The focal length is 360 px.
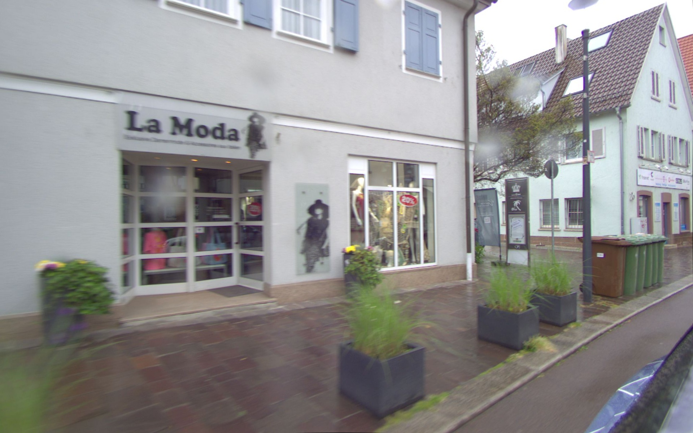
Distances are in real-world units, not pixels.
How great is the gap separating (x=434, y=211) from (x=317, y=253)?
3124 mm

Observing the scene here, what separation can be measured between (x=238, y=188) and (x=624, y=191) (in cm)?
1671

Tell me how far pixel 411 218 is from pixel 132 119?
5534 millimetres

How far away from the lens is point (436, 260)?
25.8 feet

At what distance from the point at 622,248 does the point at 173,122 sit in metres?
7.90

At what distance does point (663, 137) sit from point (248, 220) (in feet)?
66.8

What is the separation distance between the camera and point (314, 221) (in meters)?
6.15

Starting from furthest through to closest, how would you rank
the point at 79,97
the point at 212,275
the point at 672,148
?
the point at 672,148 > the point at 212,275 > the point at 79,97

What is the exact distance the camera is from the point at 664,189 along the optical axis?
17212mm

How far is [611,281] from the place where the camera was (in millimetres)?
6537

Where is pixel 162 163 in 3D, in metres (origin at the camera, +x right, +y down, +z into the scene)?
(-3.10, -0.82, 6.20)

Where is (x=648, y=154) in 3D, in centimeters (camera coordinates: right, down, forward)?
(1374, -248, 1606)

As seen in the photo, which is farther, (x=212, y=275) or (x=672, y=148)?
(x=672, y=148)

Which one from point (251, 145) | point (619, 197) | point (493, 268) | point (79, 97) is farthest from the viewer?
point (619, 197)

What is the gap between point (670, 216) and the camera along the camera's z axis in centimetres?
1798

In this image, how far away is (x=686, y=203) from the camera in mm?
19697

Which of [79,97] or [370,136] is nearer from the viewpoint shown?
[79,97]

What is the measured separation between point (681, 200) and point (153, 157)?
78.5 ft

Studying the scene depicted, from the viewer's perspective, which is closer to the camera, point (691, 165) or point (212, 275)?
point (212, 275)

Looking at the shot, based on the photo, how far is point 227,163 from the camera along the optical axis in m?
6.56

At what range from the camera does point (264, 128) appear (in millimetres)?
5697

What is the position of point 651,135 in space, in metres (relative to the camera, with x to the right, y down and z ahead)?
(14.39, -3.44, 16.67)

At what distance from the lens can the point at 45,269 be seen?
12.6 feet
